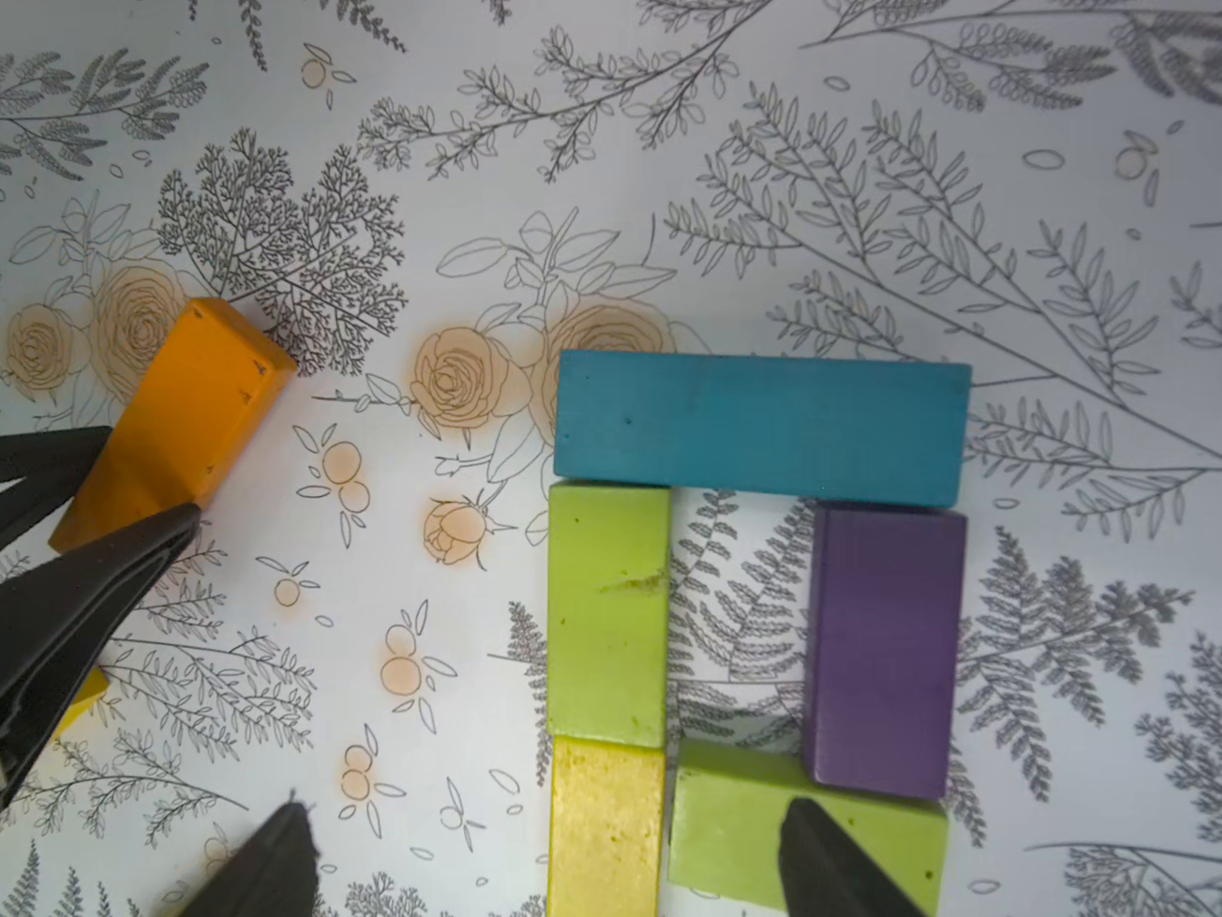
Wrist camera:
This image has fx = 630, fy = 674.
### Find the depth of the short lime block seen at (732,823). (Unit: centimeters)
Roughly 15.1 cm from the viewpoint.

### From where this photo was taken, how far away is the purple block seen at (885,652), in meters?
0.141 m, roughly.

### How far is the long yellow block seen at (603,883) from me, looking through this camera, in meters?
Somewhere near 0.161 m.

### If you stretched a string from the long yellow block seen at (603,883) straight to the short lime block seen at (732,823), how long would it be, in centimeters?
I'd say 3.7 cm.

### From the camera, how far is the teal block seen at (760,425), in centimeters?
14.3 cm from the camera.

